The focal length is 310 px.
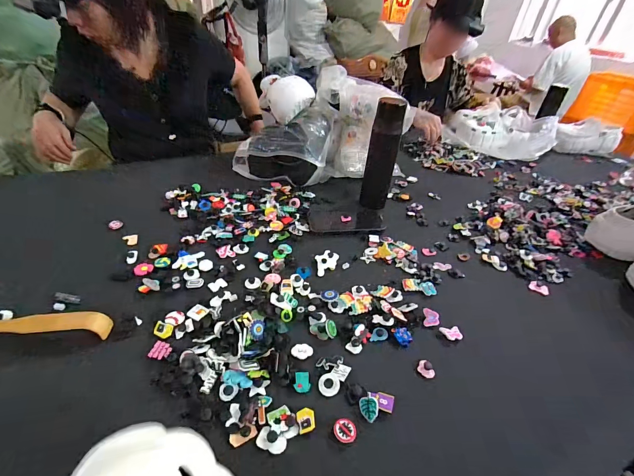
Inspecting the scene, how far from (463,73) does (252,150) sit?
1069 mm

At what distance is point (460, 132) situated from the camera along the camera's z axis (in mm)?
1092

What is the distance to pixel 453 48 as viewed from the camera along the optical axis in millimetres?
1194

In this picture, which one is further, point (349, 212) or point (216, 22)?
point (216, 22)

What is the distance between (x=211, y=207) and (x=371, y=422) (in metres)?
0.50

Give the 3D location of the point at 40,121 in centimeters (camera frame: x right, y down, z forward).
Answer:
(-70.3, -29.6, 79.7)

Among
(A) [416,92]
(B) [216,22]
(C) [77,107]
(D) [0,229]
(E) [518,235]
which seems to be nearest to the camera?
(E) [518,235]

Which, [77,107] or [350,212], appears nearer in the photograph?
[350,212]

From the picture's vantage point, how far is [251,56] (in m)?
2.48

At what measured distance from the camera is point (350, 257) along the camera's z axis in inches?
23.04

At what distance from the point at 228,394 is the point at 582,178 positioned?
1184 mm

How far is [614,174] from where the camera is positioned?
1.00m

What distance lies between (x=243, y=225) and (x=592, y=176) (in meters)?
1.10

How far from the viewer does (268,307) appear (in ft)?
1.50

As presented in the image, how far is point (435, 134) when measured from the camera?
1.00 metres

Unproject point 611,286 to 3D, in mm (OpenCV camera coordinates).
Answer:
(545, 89, 581)

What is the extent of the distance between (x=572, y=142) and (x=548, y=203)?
48.4 cm

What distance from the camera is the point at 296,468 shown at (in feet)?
1.05

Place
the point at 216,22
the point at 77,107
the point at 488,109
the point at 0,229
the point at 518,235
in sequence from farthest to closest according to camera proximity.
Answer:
the point at 216,22, the point at 488,109, the point at 77,107, the point at 0,229, the point at 518,235

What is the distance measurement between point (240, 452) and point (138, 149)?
996mm

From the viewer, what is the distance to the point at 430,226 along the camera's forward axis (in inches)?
27.21

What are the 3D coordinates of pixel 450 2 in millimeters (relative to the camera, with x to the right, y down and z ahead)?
(478, -841, 1121)

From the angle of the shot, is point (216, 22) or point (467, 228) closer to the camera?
point (467, 228)
